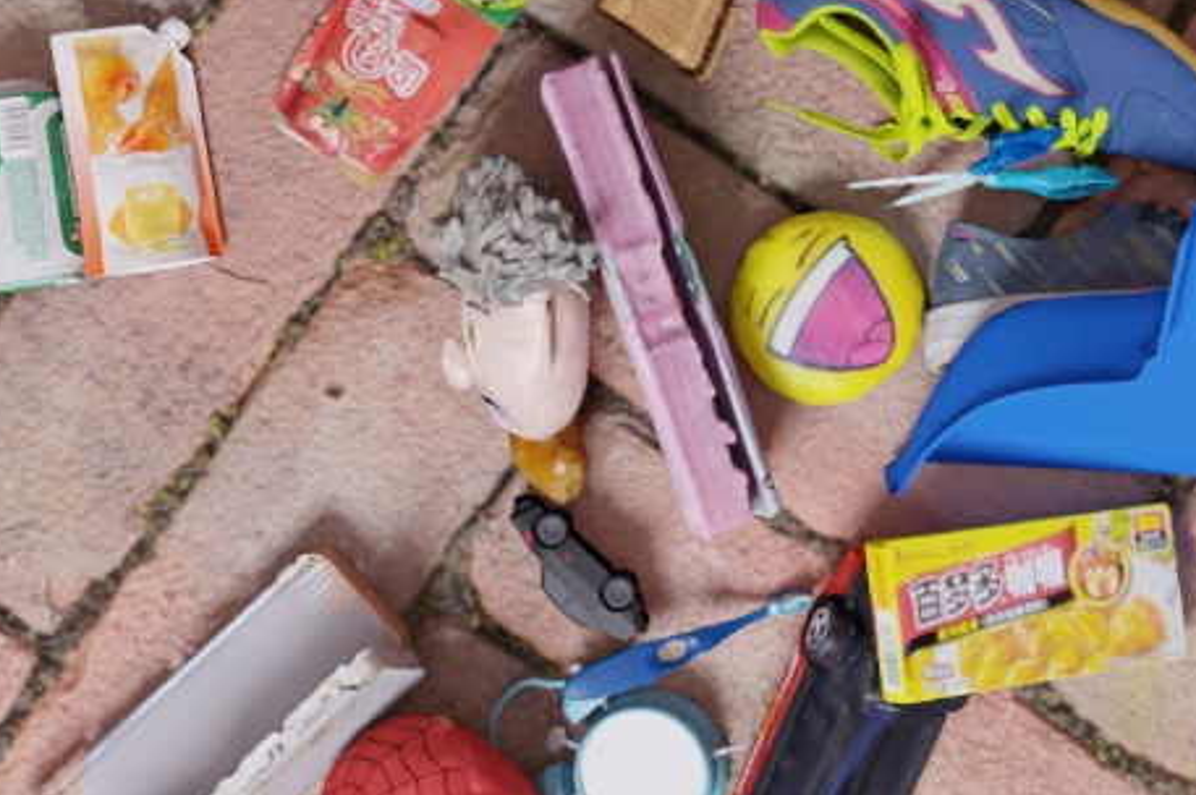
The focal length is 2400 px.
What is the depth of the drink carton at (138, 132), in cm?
118.3
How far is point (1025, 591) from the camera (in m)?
1.12
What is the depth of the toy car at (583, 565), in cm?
116.8
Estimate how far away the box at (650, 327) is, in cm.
114.1
